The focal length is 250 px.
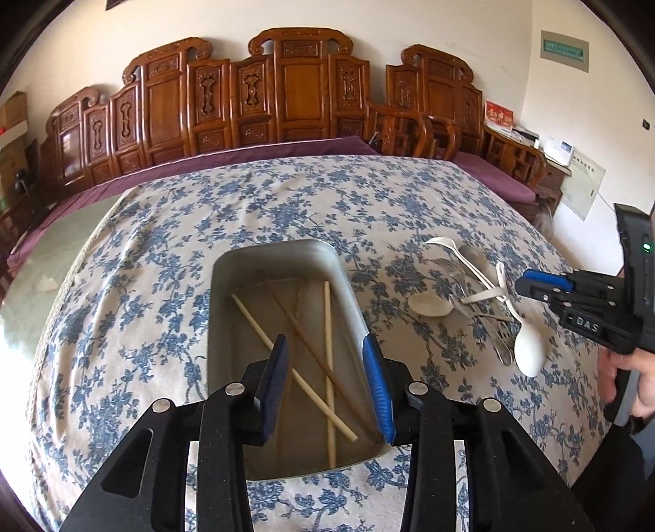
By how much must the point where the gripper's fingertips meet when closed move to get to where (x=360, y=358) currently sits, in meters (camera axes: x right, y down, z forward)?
(0.030, 0.039, 0.091)

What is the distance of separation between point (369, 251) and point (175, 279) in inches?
10.28

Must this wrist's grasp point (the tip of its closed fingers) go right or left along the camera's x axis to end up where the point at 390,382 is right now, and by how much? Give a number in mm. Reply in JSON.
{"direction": "right", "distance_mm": 23}

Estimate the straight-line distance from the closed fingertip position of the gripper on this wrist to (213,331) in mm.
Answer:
108

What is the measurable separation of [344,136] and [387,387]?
1.33 meters

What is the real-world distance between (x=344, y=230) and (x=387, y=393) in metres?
0.31

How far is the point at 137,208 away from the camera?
1.372 feet

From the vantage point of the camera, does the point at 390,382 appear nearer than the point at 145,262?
Yes

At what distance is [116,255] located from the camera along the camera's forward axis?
0.31 meters

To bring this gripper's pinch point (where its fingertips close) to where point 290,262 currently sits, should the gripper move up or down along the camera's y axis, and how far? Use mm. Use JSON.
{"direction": "up", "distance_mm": 53}

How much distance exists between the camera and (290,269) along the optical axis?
0.912ft

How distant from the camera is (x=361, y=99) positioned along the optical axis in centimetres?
105.6

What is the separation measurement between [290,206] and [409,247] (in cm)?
20.8

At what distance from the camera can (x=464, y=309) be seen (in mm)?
271

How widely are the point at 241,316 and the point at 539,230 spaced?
192.0cm

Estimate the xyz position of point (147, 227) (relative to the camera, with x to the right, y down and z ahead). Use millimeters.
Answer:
(-326, -94, 368)

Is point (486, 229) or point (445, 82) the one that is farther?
point (445, 82)

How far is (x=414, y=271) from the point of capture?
315mm

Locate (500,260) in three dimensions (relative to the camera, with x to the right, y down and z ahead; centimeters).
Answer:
(28.6, -3.0, 34.3)

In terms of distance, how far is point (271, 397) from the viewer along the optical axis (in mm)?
85

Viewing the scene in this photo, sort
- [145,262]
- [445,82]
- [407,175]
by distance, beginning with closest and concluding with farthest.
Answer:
[145,262] < [407,175] < [445,82]

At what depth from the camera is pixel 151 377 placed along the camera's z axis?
0.19 metres

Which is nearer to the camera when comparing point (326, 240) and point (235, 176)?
point (326, 240)

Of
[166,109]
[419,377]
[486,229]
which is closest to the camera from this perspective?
[419,377]

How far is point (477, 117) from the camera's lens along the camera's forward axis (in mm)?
1171

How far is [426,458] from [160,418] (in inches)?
3.23

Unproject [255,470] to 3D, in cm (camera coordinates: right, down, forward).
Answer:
(-5.5, 14.9, 14.7)
